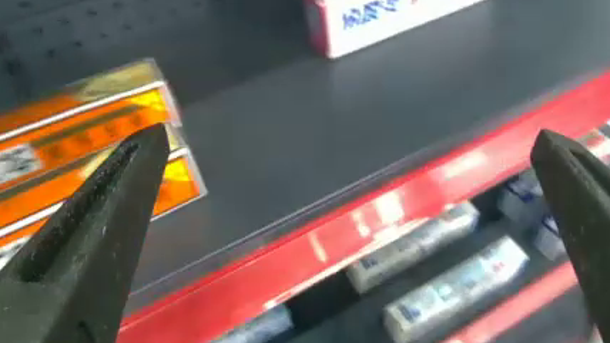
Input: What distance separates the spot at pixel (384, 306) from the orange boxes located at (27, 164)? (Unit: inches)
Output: 20.4 in
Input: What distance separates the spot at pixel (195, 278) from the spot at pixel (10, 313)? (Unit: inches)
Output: 8.2 in
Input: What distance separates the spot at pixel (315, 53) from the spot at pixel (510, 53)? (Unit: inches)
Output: 6.6 in
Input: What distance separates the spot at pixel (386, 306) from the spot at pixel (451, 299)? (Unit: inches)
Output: 3.6 in
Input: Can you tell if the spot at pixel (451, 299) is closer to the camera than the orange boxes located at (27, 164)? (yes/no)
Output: no
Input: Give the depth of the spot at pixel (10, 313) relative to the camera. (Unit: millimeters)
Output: 71 mm
